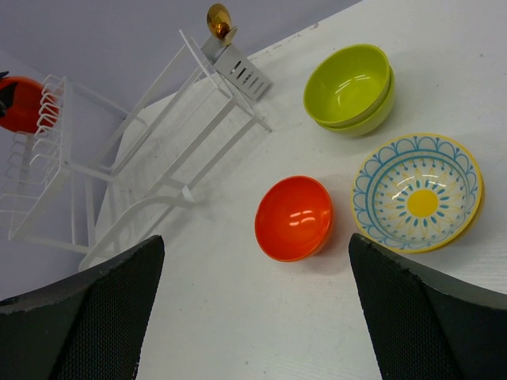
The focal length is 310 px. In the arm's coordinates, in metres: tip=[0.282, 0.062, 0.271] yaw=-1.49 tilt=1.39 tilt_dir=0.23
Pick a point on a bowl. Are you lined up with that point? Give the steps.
Bowl: pixel (295, 213)
Going straight down, the gripper lands at: (408, 297)
Gap right in the image ≈ -0.118 m
Gap up in the image ≈ 0.119 m
Image right, in the arm's axes = (cos(yaw), sin(yaw)) = (cos(-1.49), sin(-1.49)) = (0.081, -0.997)
Image up, in the arm's axes = (-sin(yaw), cos(yaw)) = (0.997, 0.081)
Move = gap right × image right + gap up × image up = -0.118 × (0.081, -0.997) + 0.119 × (0.997, 0.081) = (0.109, 0.127) m
Target = tip + move = (0.282, 0.062) + (0.109, 0.127) = (0.391, 0.189) m
Distance to move = √(0.109² + 0.127²) = 0.167 m
Lined up (within 0.02 m)? 0.167 ≥ 0.02, so no
